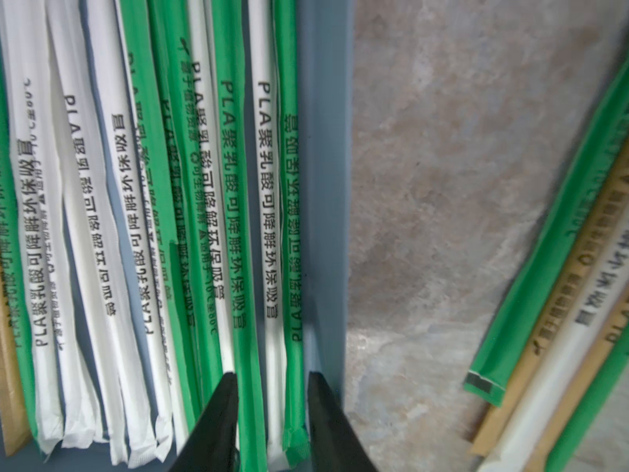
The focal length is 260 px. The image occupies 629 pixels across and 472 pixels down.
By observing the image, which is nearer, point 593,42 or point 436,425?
point 593,42

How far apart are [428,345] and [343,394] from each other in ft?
0.159

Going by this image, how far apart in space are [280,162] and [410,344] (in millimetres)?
96

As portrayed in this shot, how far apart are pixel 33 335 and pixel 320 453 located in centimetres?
14.0

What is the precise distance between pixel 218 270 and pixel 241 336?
1.21 inches

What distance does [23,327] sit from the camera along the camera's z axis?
0.110 meters

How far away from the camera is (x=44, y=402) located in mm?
116

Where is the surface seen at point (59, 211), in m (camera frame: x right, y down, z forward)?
(-0.111, -0.010, 0.102)

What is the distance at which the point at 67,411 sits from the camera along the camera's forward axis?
12.0 cm

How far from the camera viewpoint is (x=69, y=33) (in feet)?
0.299

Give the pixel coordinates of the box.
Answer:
(327, 205)

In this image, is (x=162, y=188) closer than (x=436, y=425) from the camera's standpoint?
Yes

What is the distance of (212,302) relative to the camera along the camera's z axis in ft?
0.379

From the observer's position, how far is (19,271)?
0.105 meters

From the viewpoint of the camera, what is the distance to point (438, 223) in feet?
0.385

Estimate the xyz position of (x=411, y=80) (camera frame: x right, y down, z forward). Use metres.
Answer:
(0.037, -0.056, 0.107)

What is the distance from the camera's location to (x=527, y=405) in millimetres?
128
